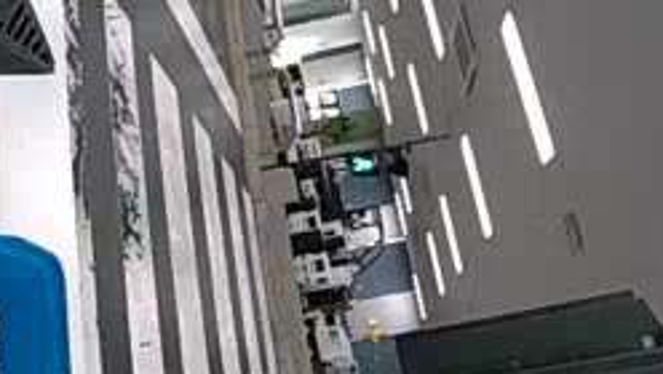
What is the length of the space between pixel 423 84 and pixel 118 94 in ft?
16.040

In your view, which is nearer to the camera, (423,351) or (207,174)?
(423,351)

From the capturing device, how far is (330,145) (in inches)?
305.48

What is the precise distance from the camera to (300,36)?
7.916 meters

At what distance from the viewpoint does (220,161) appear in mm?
5565

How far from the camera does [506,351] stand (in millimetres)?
1675

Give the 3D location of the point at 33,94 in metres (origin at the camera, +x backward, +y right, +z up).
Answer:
(-0.674, -0.360, 0.112)

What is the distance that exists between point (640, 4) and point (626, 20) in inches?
6.09

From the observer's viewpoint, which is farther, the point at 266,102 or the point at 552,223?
the point at 266,102

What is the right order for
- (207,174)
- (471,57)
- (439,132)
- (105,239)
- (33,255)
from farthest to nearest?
1. (439,132)
2. (471,57)
3. (207,174)
4. (105,239)
5. (33,255)

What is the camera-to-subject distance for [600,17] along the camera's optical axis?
140.07 inches

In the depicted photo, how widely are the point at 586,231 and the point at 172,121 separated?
2988 mm

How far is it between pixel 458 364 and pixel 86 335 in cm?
142.7

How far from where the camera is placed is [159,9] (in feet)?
14.608

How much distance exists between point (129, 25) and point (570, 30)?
9.141ft

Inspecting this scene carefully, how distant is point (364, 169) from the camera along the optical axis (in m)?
7.649

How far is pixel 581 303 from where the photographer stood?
175.8cm

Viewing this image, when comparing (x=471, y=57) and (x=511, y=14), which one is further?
(x=471, y=57)

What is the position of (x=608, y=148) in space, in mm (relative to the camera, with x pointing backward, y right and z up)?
(-3709, 1644, 222)

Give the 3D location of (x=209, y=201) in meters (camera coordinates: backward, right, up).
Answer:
(-4.655, -0.995, -0.122)

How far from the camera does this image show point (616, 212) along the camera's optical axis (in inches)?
148.38

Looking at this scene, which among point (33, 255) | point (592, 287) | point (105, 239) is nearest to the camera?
point (33, 255)

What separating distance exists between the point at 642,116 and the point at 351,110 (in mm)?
4768
